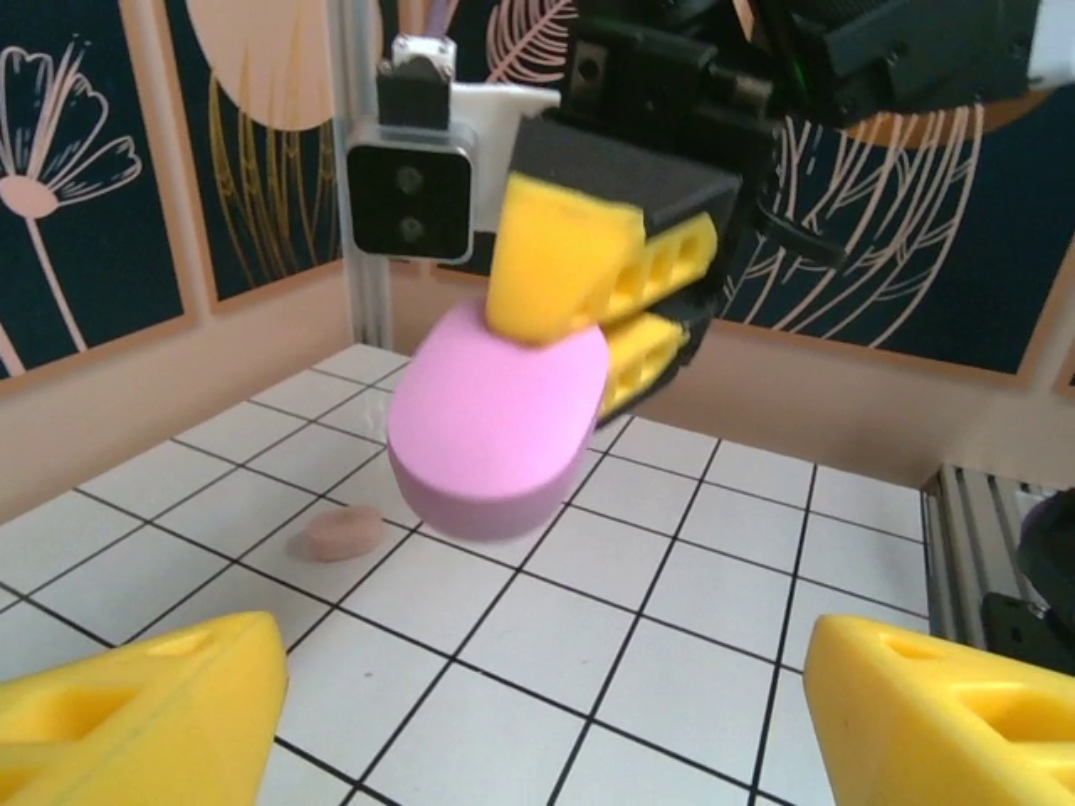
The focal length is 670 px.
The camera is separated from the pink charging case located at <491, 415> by 13.1 centimeters.
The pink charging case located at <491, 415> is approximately 4.0 centimeters in width.
